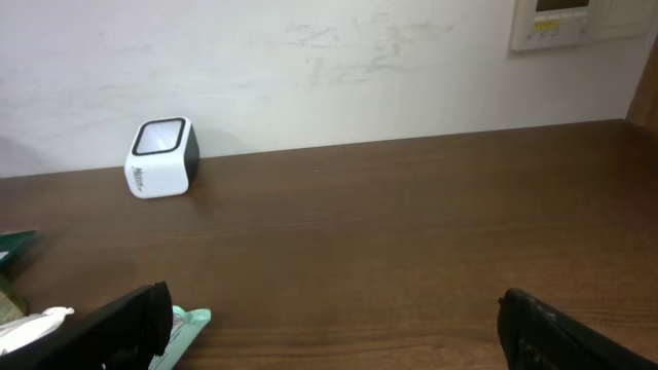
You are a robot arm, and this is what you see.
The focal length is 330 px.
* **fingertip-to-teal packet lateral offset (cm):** left by 12
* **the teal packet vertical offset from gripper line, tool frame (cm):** down by 15
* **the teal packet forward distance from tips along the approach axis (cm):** 14
